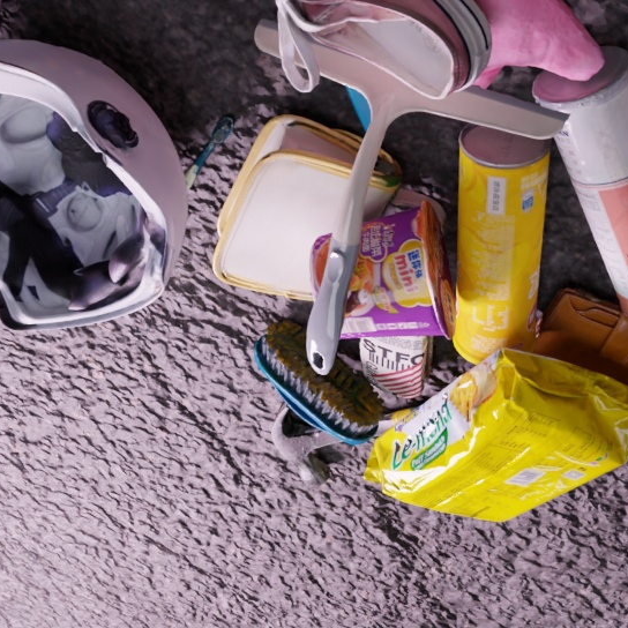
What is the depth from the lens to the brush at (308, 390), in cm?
100.8
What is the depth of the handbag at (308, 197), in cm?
89.7
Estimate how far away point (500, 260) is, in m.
0.82
